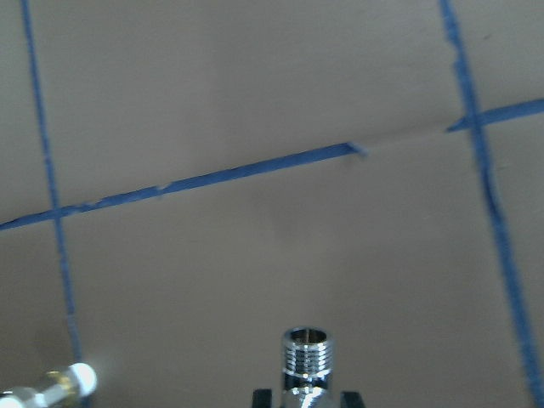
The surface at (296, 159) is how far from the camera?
approx. 326 mm

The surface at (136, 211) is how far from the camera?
approx. 374 mm

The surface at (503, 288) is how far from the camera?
approx. 277 mm

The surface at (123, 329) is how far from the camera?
approx. 378 mm

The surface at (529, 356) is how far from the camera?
approx. 272 mm

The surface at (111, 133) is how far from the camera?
approx. 385 mm

